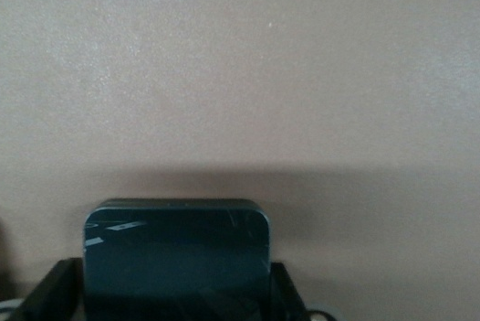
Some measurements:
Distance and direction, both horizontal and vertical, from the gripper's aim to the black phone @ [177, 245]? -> right by 0.3 centimetres / up by 2.6 centimetres
